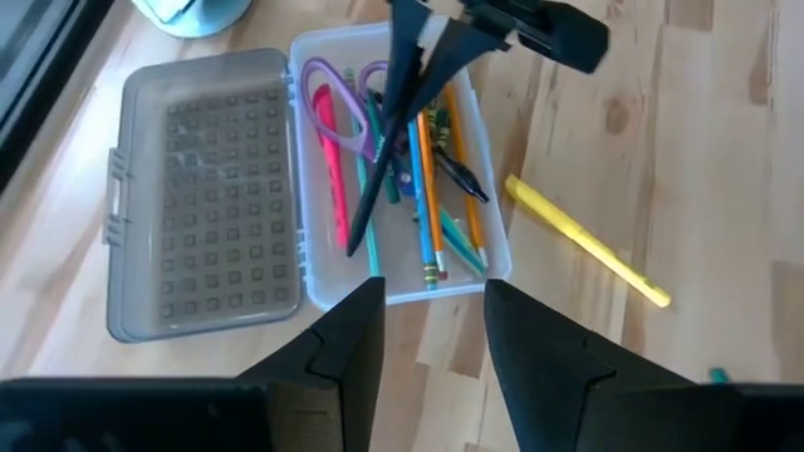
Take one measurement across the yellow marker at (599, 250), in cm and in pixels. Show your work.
Real size: about 13.6 cm
Opposite edges: (507, 181), (669, 302)
Apparent size = sqrt((669 - 507)^2 + (302 - 181)^2) = 202 px
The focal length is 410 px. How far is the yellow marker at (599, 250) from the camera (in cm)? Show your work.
Distance from the camera = focal length * real size / apparent size = 410 * 13.6 / 202 = 27.6 cm
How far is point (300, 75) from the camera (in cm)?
33.4
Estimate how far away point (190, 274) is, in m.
0.299
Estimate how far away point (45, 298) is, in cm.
30.3
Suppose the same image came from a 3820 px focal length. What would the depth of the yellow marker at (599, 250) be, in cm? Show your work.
Distance from the camera = focal length * real size / apparent size = 3820 * 13.6 / 202 = 257.2 cm
